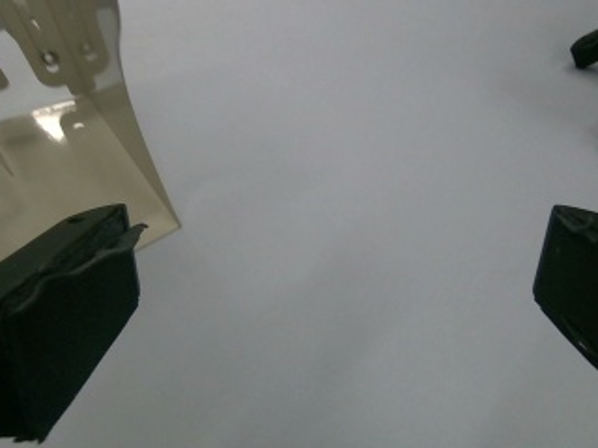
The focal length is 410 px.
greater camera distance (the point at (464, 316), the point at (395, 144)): The point at (395, 144)
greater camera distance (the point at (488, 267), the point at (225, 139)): The point at (225, 139)
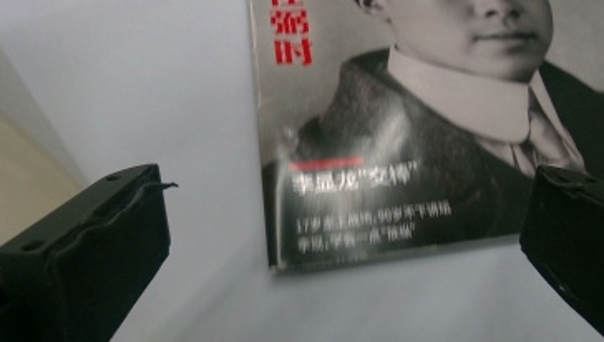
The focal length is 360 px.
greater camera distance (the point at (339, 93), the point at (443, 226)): The point at (339, 93)
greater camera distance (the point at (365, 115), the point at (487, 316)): The point at (365, 115)
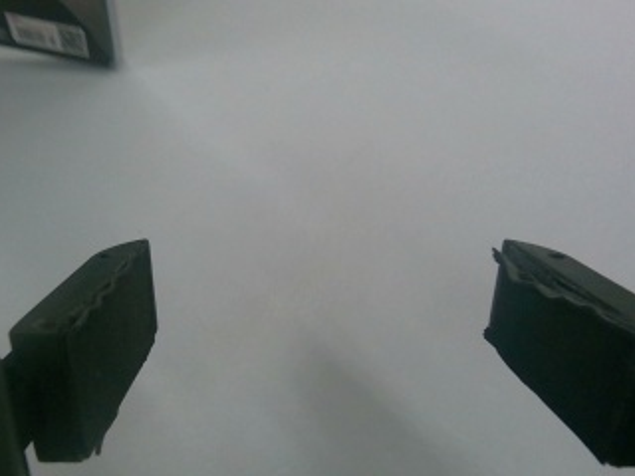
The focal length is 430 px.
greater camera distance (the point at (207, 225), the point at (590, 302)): The point at (207, 225)
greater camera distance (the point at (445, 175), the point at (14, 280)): The point at (445, 175)
